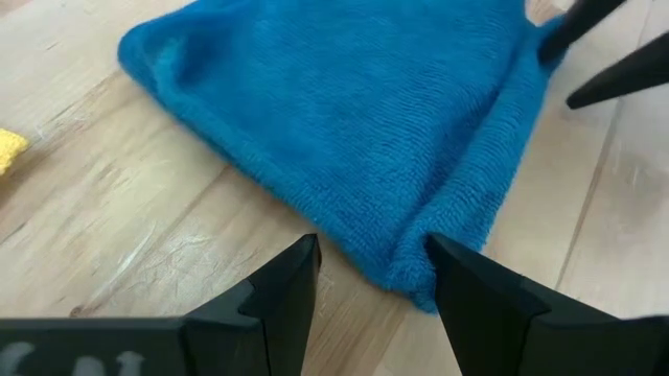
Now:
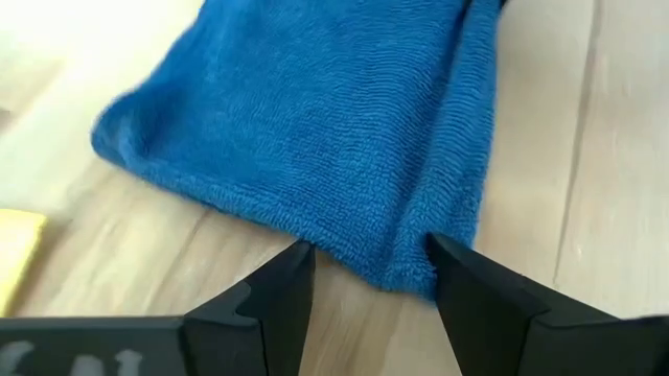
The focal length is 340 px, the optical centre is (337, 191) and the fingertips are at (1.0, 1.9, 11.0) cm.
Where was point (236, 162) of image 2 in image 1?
[270, 122]
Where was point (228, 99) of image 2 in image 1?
[276, 54]
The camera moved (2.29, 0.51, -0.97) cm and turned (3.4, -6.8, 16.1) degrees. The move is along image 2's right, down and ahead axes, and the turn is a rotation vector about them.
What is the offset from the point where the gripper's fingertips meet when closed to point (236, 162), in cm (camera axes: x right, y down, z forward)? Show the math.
Match in image 1: (270, 122)
Lens distortion: small
Corrected for the turn = (270, 122) rotated by (-3.4, 6.8, -16.1) degrees = (298, 159)
Shift in x = 298 - 236 = 62 px
Pixels from centre = 298 - 337 = -39 px
Depth = (focal length * move right - pixels from centre * move ahead) / shift = (340 * 2.29 - (-39) * (-0.97)) / 62 = (778.6 - 37.83) / 62 = 740.77 / 62 = 11.9 cm
Right of the camera = (x - centre x) * depth / focal length = (236 - 337) * 11.9 / 340 = -3.5 cm
Down from the camera = (y - centre y) * depth / focal length = (162 - 191) * 11.9 / 340 = -1.0 cm
Offset = (right, down, depth) - fingertips = (-3.5, -1.0, 11.9) - (1.0, 1.9, 11.0) = (-4.5, -2.9, 0.9) cm
Between the fingers? no
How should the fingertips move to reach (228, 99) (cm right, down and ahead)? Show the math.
Match in image 1: (276, 54)
Lens distortion: small
Corrected for the turn = (276, 54) rotated by (-3.4, 6.8, -16.1) degrees = (286, 95)
Shift in x = 286 - 228 = 58 px
Pixels from centre = 286 - 337 = -51 px
Depth = (focal length * move right - pixels from centre * move ahead) / shift = (340 * 2.29 - (-51) * (-0.97)) / 58 = (778.6 - 49.47) / 58 = 729.13 / 58 = 12.6 cm
Right of the camera = (x - centre x) * depth / focal length = (228 - 337) * 12.6 / 340 = -4.0 cm
Down from the camera = (y - centre y) * depth / focal length = (99 - 191) * 12.6 / 340 = -3.4 cm
Offset = (right, down, depth) - fingertips = (-4.0, -3.4, 12.6) - (1.0, 1.9, 11.0) = (-5.0, -5.3, 1.6) cm
Between the fingers? no
